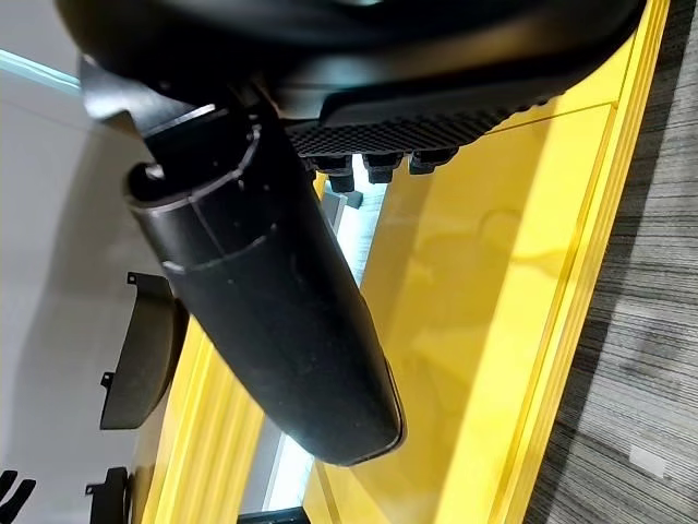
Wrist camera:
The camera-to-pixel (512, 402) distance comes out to 37.3 cm.
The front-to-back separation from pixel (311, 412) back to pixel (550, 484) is 45.3 cm.
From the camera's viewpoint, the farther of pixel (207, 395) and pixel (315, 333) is pixel (207, 395).
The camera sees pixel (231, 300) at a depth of 6.0 cm.
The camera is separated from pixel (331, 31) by 4.6 cm.
